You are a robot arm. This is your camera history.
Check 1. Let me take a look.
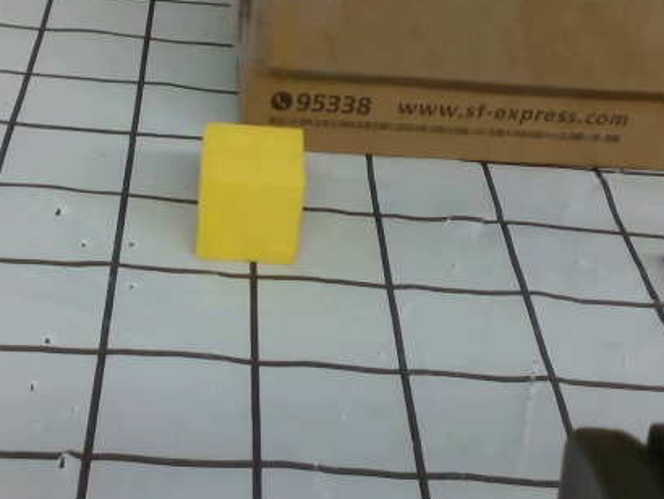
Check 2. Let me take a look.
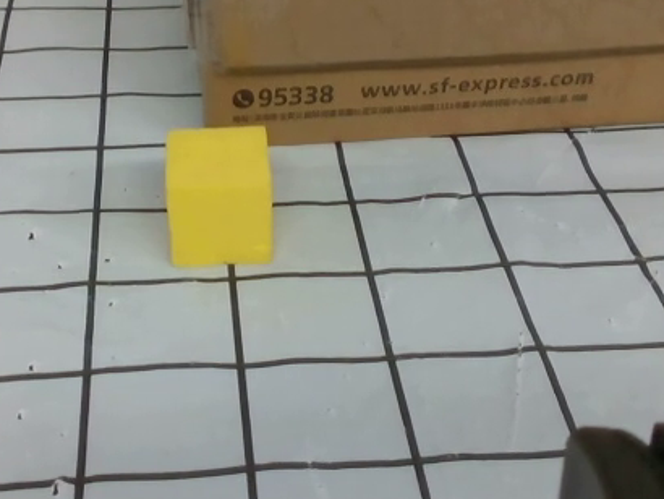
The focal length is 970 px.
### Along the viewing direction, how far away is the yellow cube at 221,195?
about 326 millimetres

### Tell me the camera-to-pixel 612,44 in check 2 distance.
about 391 millimetres

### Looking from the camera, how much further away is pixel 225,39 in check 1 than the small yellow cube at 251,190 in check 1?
about 137 millimetres

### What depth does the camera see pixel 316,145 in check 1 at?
about 400 millimetres

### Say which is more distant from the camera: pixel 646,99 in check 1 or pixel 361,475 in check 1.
pixel 646,99 in check 1

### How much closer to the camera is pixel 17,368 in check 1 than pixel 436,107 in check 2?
105 millimetres

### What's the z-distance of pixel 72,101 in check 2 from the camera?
about 418 millimetres

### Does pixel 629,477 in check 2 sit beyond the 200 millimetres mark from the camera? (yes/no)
no

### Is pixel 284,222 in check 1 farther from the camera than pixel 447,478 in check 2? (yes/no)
yes

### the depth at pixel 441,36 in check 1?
about 367 millimetres

